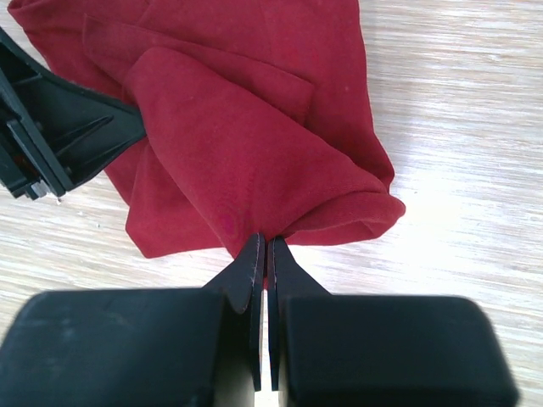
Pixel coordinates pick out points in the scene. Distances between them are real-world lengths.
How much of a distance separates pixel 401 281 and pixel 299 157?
0.154 meters

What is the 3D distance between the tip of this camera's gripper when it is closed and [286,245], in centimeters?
2.6

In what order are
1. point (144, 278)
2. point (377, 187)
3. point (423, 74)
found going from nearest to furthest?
point (377, 187) < point (423, 74) < point (144, 278)

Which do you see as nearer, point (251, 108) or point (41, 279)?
point (251, 108)

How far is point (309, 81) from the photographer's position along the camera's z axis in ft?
0.768

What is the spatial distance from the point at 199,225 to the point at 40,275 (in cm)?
20.5

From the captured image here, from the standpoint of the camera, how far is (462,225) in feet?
0.824

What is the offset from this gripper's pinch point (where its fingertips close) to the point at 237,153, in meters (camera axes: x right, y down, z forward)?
(-0.017, -0.046, 0.039)

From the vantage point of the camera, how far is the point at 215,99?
21.5 centimetres

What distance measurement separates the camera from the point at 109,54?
259 mm

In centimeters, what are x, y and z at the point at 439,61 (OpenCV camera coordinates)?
(11.8, -10.0, 23.2)

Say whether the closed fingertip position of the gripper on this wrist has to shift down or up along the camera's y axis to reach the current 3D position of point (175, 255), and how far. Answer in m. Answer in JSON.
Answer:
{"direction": "down", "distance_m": 0.030}

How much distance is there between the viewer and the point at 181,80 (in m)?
0.227

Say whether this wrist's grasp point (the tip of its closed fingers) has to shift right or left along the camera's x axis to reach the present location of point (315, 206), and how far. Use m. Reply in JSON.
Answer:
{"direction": "right", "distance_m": 0.023}

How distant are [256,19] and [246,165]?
0.123m

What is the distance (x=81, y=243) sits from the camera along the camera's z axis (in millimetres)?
318

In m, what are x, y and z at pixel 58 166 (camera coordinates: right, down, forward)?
(-0.120, -0.020, 0.184)

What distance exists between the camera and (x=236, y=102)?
212 mm

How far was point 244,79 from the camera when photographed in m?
0.240

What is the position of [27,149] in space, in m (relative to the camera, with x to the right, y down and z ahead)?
(-0.126, -0.028, 0.169)

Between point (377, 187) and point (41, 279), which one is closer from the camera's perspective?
point (377, 187)

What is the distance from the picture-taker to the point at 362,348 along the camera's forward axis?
3.1cm

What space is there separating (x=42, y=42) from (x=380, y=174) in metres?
0.291

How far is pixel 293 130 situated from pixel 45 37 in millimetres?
231

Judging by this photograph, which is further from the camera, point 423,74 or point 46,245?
point 46,245

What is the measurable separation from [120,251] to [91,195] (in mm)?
59

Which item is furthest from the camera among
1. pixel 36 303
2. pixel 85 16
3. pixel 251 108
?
pixel 85 16
